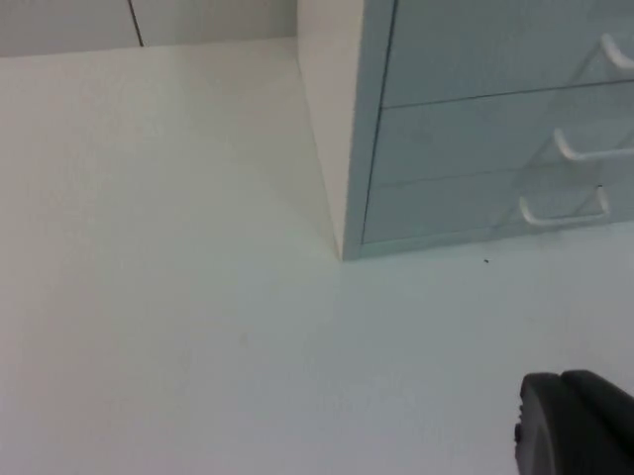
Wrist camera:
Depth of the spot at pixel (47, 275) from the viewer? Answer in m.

0.503 m

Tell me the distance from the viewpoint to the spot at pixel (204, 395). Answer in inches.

17.7 in

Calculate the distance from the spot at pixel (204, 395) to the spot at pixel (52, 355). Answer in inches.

4.8 in

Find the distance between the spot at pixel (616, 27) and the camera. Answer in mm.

340 mm

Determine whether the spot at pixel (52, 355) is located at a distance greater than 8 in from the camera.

Yes

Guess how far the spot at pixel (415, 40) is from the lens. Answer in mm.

326 mm

